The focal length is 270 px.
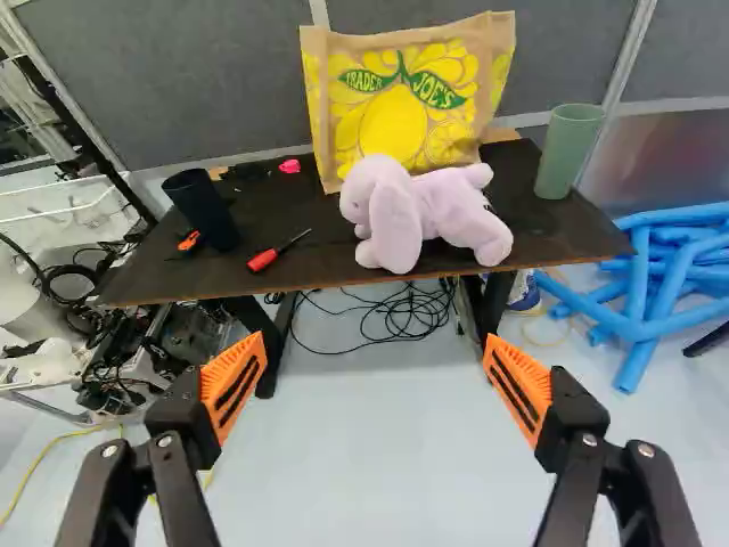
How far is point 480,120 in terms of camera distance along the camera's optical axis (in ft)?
2.158

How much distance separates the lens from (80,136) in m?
0.692

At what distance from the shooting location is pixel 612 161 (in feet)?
3.442

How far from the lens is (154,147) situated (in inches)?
37.58

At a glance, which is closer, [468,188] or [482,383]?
[468,188]

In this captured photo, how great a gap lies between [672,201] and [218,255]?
179.9cm

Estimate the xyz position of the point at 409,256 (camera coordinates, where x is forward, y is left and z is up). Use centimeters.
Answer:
(46.1, -6.0, 4.8)

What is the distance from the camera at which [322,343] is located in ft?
3.776

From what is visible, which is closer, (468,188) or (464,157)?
(468,188)

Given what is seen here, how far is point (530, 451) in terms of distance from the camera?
816mm

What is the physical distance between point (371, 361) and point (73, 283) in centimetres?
98.6

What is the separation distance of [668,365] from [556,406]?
1.280 meters

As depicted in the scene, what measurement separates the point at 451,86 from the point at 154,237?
83.8 cm

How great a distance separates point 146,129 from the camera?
2.997 feet

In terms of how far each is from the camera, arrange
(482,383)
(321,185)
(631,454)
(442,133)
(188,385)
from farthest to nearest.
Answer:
(482,383), (321,185), (442,133), (188,385), (631,454)

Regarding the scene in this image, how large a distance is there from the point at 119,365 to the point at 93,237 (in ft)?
1.358

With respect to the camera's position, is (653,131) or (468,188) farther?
(653,131)

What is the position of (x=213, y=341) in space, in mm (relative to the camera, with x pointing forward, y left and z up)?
(1096, 648, -228)

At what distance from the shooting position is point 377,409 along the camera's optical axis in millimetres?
951

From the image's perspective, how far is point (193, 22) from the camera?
72.5 cm

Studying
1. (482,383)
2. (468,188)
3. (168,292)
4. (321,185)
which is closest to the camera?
(468,188)

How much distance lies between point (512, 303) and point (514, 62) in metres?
0.815

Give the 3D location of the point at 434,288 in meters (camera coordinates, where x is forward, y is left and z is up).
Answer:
(1.252, -0.280, -0.018)
